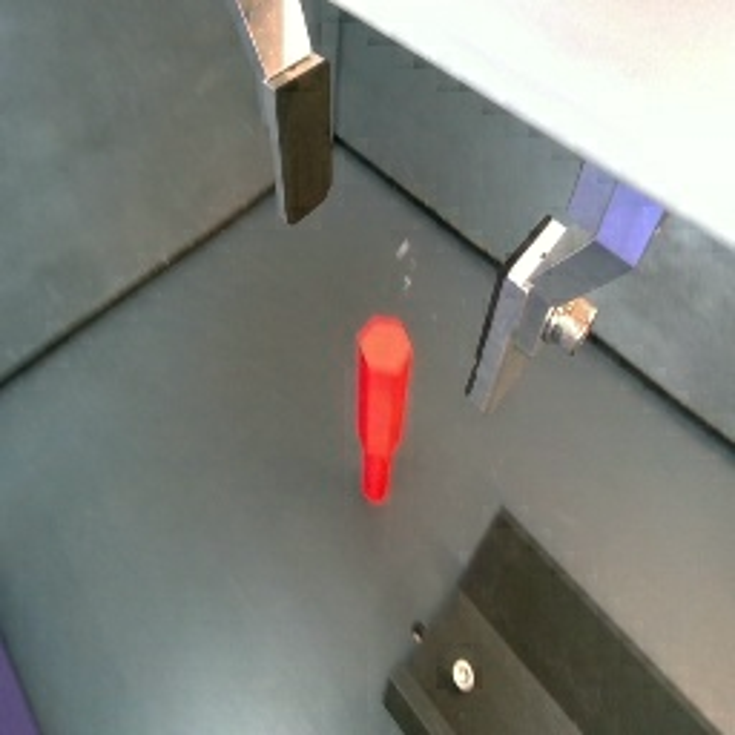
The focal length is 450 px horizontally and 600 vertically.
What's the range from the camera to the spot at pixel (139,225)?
roughly 335 mm
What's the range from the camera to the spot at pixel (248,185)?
roughly 383 mm
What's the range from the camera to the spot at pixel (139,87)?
roughly 330 mm
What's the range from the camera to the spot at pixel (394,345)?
roughly 188 mm
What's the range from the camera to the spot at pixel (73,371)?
roughly 303 mm
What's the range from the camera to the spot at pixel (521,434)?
roughly 287 mm
